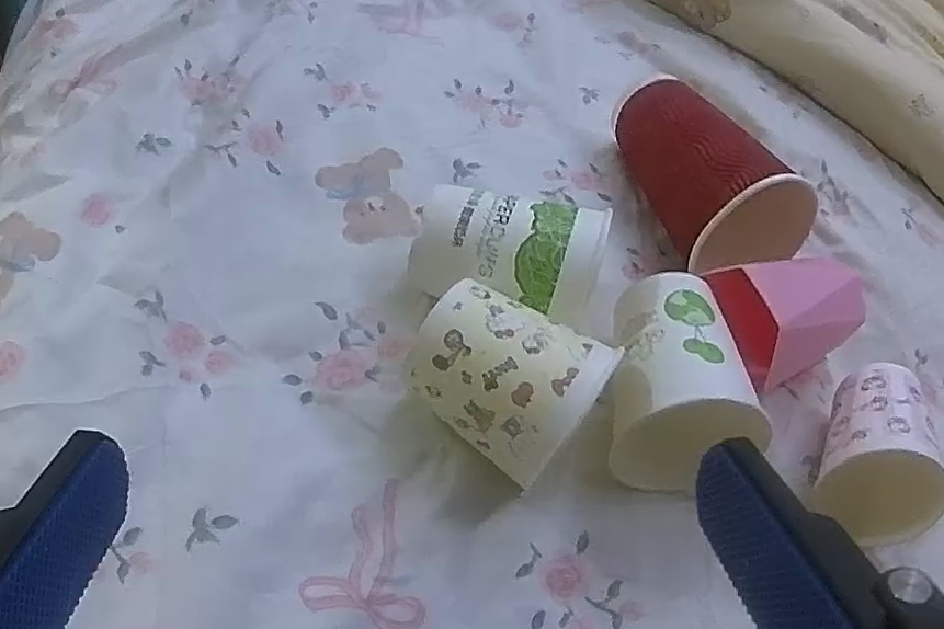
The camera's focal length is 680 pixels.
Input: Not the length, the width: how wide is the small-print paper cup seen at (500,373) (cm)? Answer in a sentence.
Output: Side to side, the width of the small-print paper cup seen at (500,373) is about 7.0 centimetres.
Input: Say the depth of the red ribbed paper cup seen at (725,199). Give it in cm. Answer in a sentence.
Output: The z-distance from the camera to the red ribbed paper cup seen at (725,199) is 31.4 centimetres.
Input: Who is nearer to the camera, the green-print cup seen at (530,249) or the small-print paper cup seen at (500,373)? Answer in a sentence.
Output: From the camera's viewpoint, the closer of the green-print cup seen at (530,249) and the small-print paper cup seen at (500,373) is the small-print paper cup.
